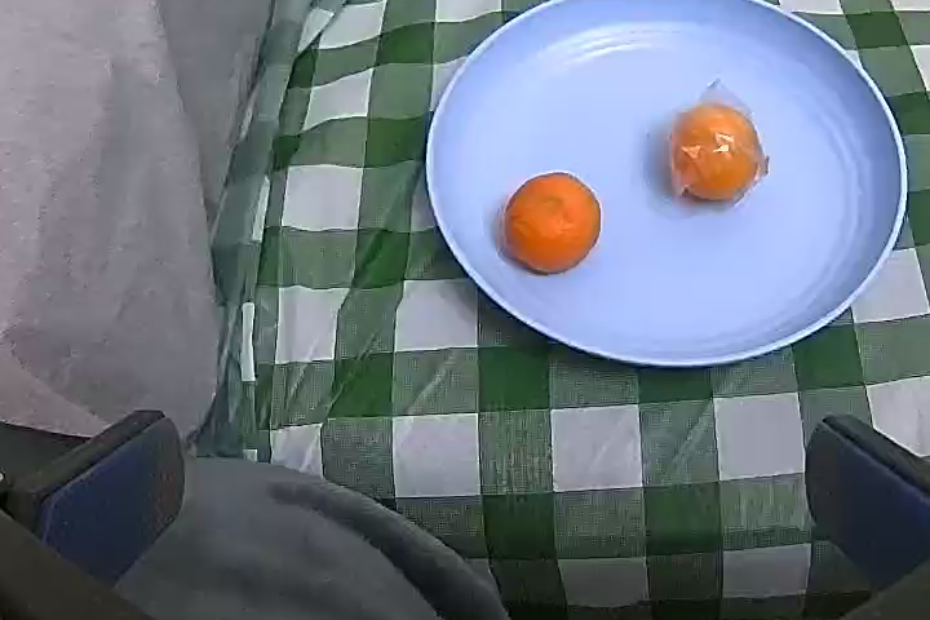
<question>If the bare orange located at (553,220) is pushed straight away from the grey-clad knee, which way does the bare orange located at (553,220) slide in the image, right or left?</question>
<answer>right</answer>
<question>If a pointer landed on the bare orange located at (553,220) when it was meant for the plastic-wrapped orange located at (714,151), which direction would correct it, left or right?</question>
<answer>right</answer>
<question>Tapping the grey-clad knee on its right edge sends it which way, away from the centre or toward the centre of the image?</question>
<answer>away from the centre</answer>
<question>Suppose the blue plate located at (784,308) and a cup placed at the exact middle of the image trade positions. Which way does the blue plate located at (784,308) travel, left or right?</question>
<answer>left</answer>
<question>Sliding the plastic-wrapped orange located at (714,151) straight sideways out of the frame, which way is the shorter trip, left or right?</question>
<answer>right</answer>
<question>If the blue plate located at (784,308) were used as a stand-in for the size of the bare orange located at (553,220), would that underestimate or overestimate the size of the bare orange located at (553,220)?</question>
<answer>overestimate</answer>
